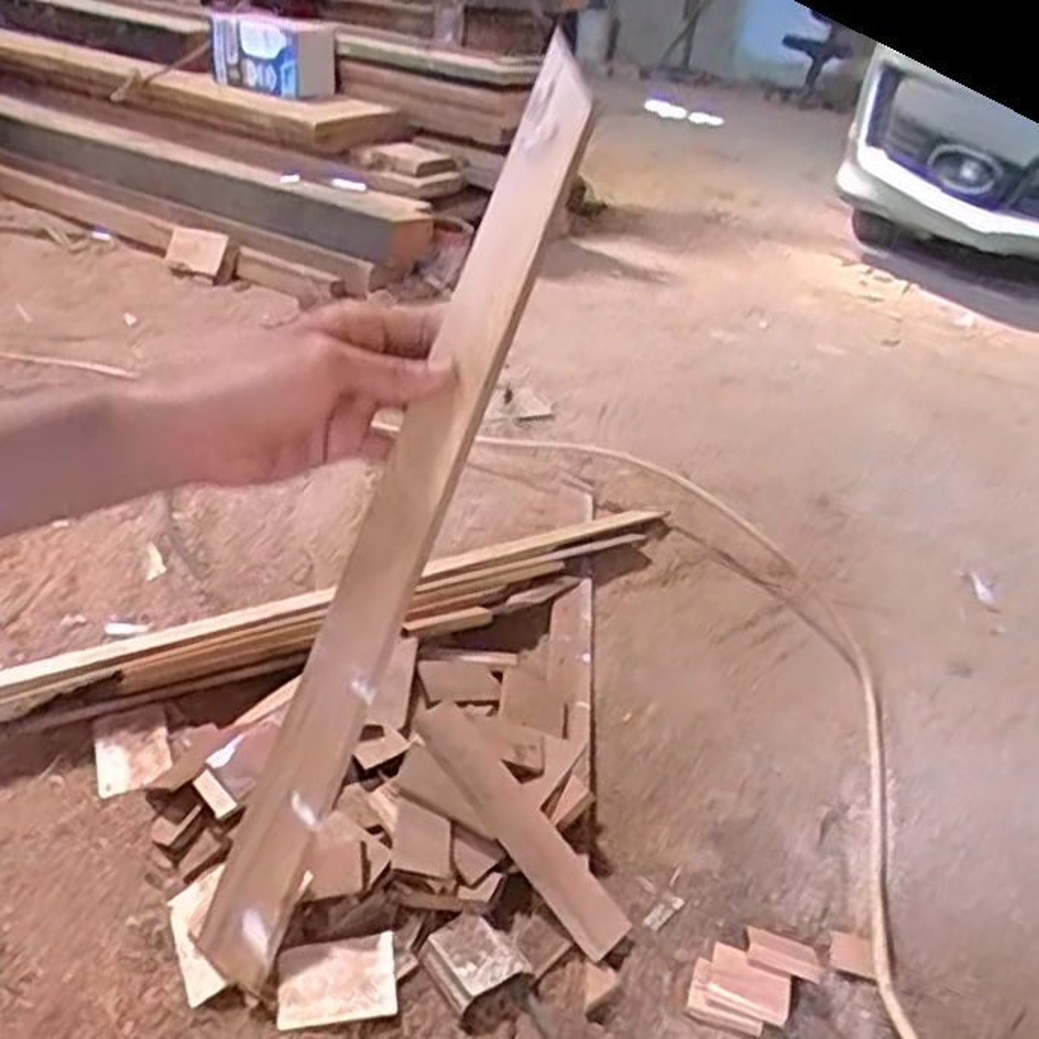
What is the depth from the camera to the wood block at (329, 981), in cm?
55.4
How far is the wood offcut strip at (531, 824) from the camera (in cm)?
62.1
